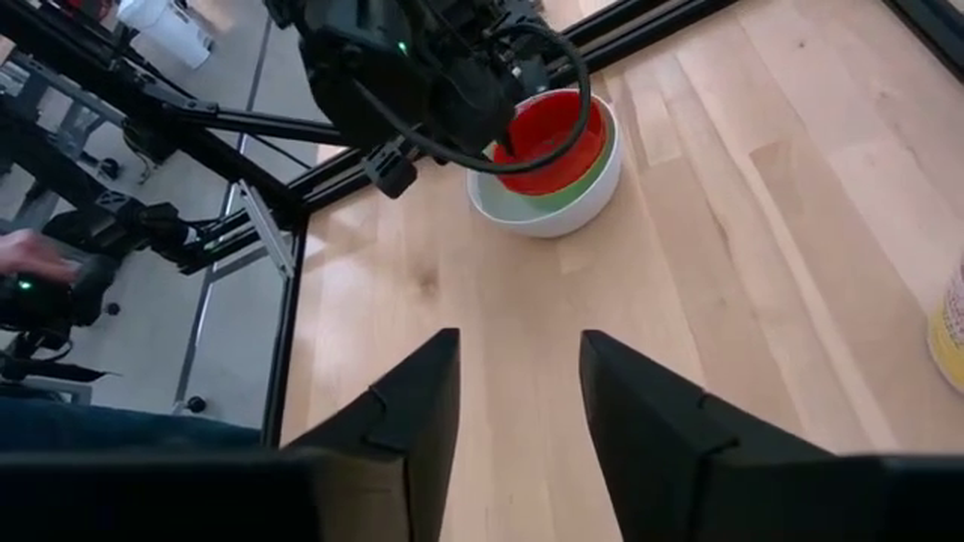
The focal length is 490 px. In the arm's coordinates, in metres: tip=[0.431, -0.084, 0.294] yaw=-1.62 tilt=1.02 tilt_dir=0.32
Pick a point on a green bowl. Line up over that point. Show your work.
Green bowl: pixel (598, 163)
Where the gripper would land: (719, 498)
Gap right in the picture ~ -0.031 m
Gap up in the picture ~ 0.281 m
Picture right, in the arm's axes = (cos(yaw), sin(yaw)) = (cos(-1.62), sin(-1.62)) = (-0.049, -0.999)
Picture up, in the arm's axes = (-sin(yaw), cos(yaw)) = (0.999, -0.049)
Move = gap right * picture right + gap up * picture up = -0.031 * (-0.049, -0.999) + 0.281 * (0.999, -0.049) = (0.282, 0.017) m
Goal = tip + move = (0.431, -0.084) + (0.282, 0.017) = (0.713, -0.067) m
Distance to move = sqrt(0.282**2 + 0.017**2) = 0.283 m
Lined up to begin with (within 0.02 m)? 0.283 >= 0.02, so no
